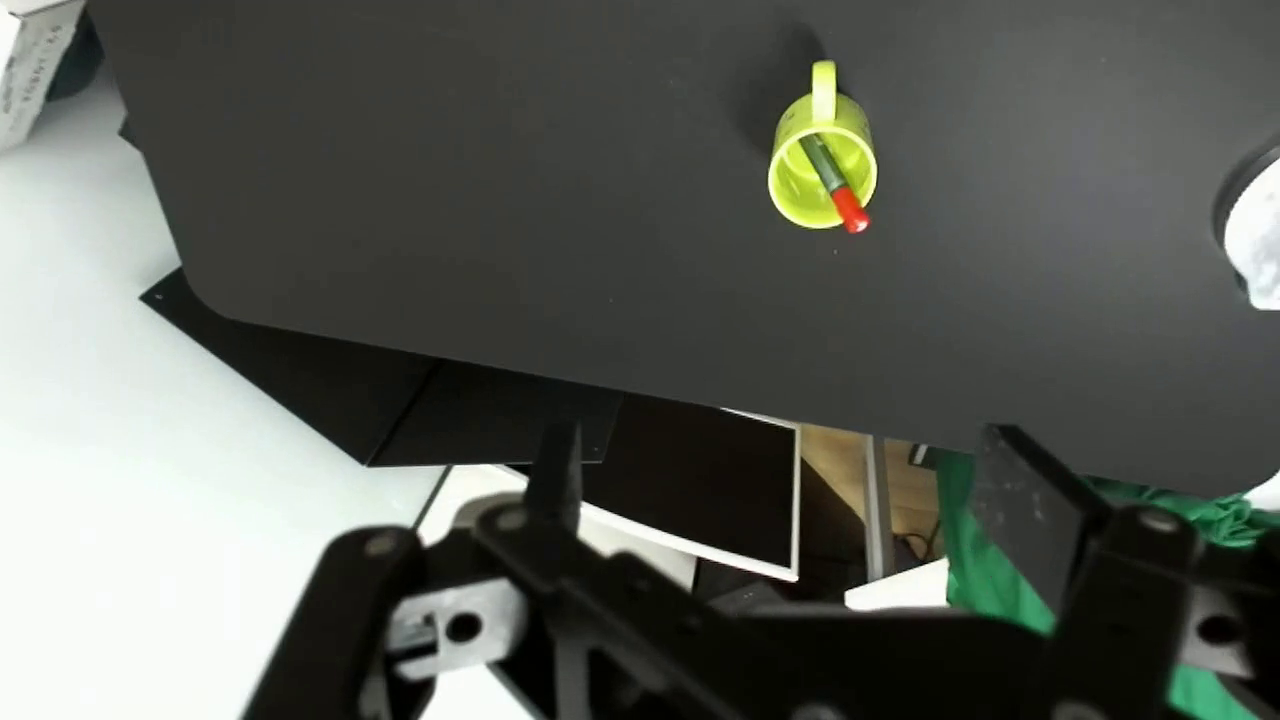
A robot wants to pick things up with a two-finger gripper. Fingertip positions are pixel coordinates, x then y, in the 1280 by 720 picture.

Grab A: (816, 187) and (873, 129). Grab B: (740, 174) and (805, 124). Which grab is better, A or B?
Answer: A

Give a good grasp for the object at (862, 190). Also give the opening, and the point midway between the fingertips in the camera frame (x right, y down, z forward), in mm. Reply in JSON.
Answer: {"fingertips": [[802, 175], [872, 121]], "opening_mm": 69, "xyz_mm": [159, -177, 605]}

